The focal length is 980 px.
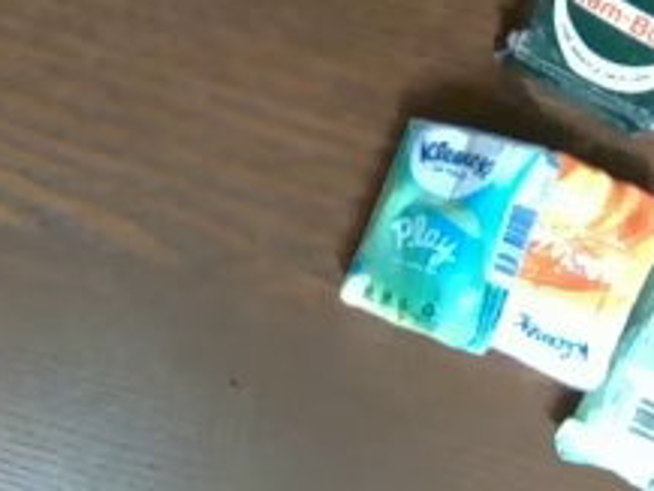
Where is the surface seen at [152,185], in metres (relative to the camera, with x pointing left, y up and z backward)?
(0.069, 0.024, -0.377)

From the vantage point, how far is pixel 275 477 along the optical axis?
1.259 ft

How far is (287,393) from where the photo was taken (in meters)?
0.39

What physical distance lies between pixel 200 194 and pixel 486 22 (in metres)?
0.13

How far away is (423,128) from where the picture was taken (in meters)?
0.37

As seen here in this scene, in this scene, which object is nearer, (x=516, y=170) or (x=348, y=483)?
(x=516, y=170)

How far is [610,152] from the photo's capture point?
404 millimetres

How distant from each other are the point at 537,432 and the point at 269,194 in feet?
0.46

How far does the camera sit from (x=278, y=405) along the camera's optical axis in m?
0.38

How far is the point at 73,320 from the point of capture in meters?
0.37

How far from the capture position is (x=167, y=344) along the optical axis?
14.87 inches

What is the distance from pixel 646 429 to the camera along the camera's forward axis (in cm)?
37.8

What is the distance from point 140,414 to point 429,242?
12.8 centimetres

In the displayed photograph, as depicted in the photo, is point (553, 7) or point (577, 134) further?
point (577, 134)

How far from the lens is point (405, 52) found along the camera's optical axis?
0.39 meters

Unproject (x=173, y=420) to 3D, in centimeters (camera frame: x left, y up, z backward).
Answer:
(6.0, -6.8, -37.8)

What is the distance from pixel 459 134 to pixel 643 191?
0.229ft

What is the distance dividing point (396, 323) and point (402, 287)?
35 millimetres

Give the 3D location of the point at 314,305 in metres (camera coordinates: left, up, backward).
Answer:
(0.006, -0.023, -0.386)

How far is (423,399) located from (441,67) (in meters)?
0.13
